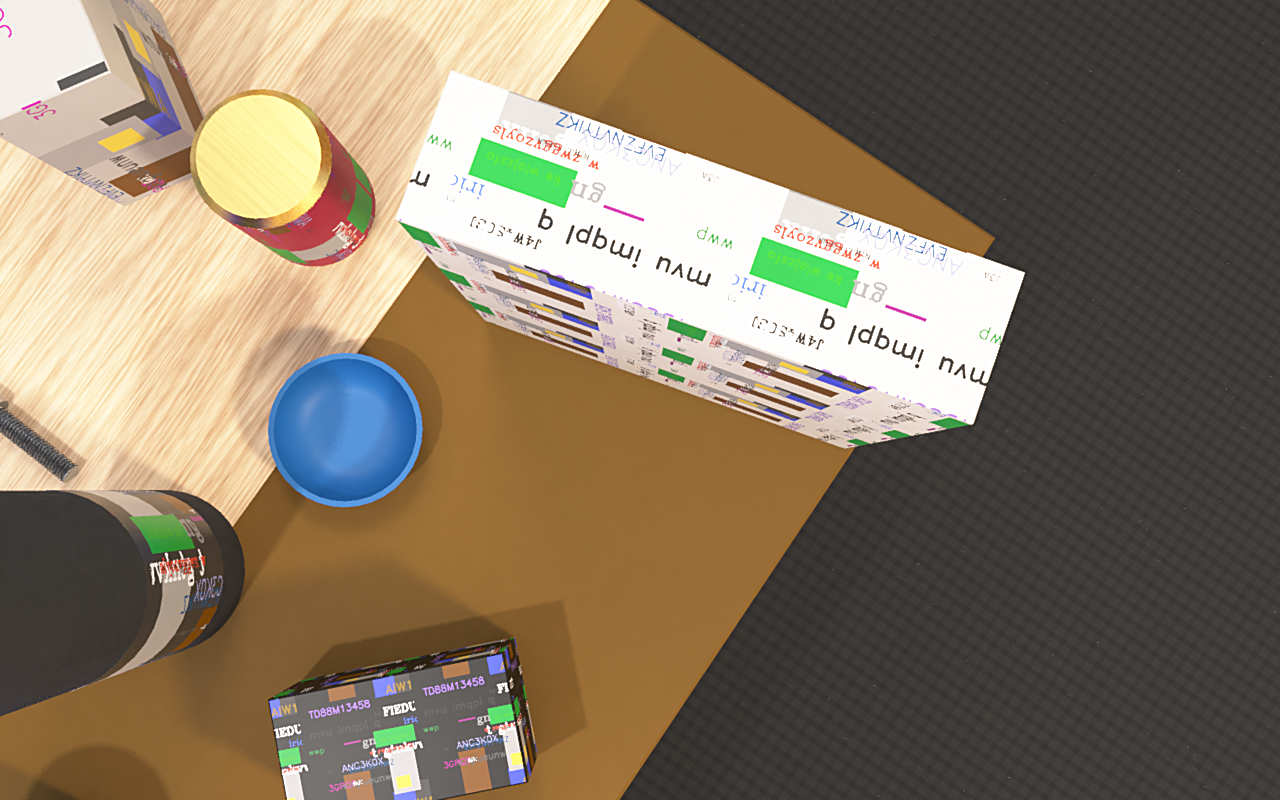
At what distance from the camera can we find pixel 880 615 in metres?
1.414

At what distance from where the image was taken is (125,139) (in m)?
0.687

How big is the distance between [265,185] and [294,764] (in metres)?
0.279

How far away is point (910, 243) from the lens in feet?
1.584

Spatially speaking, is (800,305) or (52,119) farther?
(52,119)

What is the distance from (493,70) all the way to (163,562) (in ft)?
1.061

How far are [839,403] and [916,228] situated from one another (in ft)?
0.820

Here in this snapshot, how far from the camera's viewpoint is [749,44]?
1449 mm

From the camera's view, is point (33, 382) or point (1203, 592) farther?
point (1203, 592)

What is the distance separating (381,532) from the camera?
0.769 metres

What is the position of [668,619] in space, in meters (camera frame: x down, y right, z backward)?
(0.119, 0.015, -0.767)

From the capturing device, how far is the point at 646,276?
0.482 meters

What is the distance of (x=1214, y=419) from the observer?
142.7cm

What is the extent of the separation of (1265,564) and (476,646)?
0.975 metres

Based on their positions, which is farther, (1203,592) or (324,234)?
(1203,592)

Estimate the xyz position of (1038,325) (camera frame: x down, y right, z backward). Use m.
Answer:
(-0.075, 0.403, -1.433)

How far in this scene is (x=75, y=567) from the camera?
540 mm
